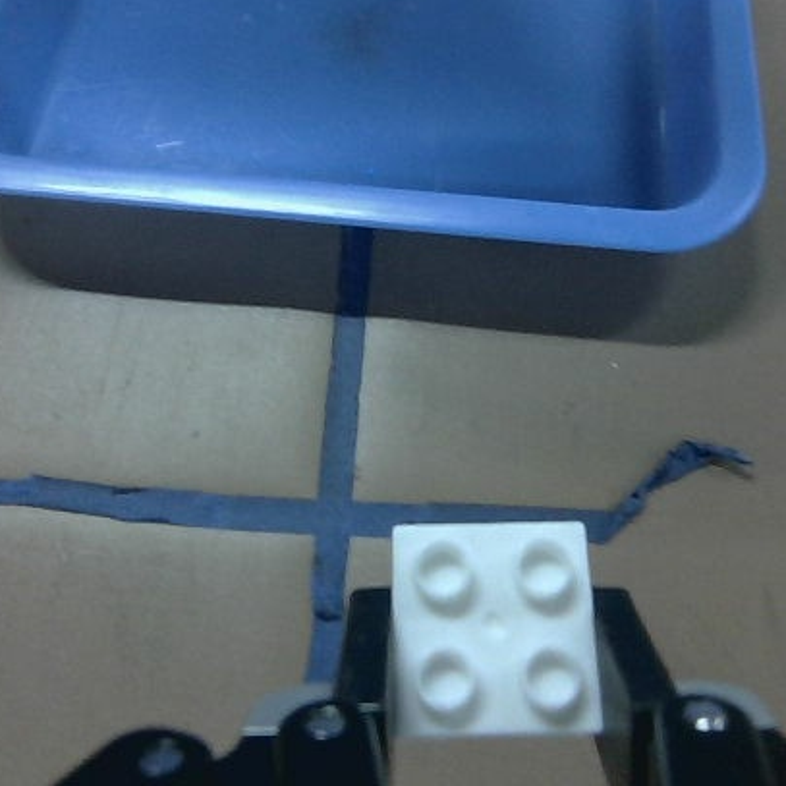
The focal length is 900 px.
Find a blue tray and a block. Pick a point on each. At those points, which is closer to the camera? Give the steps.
Blue tray: at (510, 56), depth ≈ 33.3 cm
Block: at (493, 613), depth ≈ 14.3 cm
Compare the depths: 14.3 < 33.3
Closer to the camera: block
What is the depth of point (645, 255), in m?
0.295
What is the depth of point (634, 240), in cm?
25.8
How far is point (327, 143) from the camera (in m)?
0.313
